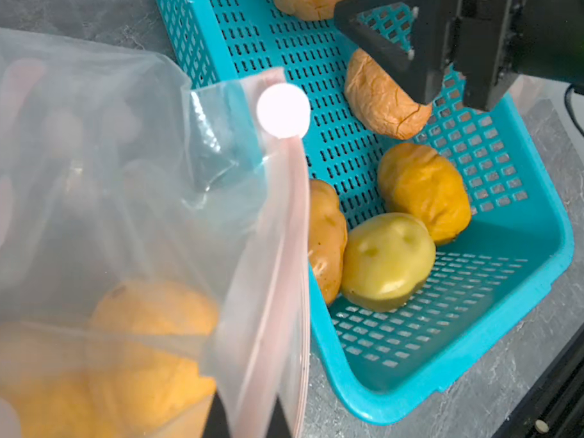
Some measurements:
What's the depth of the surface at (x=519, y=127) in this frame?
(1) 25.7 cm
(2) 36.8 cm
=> 2
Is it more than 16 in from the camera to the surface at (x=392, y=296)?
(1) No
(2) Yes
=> 1
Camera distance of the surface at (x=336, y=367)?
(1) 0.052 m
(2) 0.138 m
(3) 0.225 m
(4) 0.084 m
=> 3
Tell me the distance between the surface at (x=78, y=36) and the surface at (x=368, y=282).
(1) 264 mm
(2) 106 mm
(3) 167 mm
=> 1
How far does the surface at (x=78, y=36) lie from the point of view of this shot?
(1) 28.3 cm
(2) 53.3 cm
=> 1
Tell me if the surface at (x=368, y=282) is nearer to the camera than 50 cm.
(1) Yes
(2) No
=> 1
